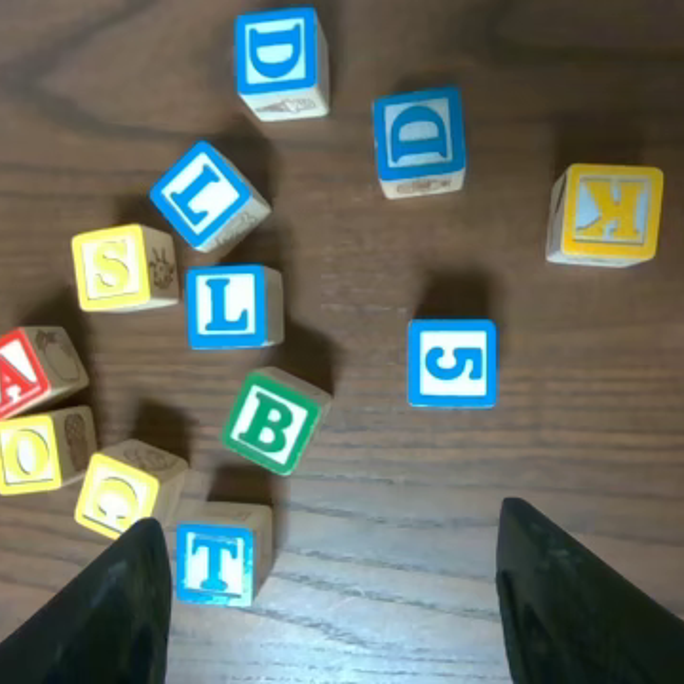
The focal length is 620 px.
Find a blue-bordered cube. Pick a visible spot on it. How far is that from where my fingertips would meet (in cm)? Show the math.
Where the fingertips would meet: pixel (313, 565), depth ≈ 9.5 cm
Blue-bordered cube: pixel (455, 344), depth ≈ 21.3 cm
Ahead = object depth - fingertip depth = 21.3 - 9.5 = 11.8 cm
Right of the fingertips ≈ 4.9 cm
Down from the fingertips ≈ -3.3 cm
Distance = sqrt(ahead^2 + right^2 + down^2) = sqrt(11.8^2 + 4.9^2 + (-3.3)^2) = 13.2 cm
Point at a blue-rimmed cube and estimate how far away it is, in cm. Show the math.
Position in the image: (417, 116)
Edges: (376, 148), (463, 138)
Size in pixels = sqrt((463 - 376)^2 + (148 - 138)^2) = 88 px
True size ≈ 3.0 cm
Depth = focal length * true size / size in pixels = 620 * 3.0 / 88 = 21.1 cm
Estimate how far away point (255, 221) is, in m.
0.250
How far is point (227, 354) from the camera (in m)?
0.260
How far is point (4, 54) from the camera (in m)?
0.278
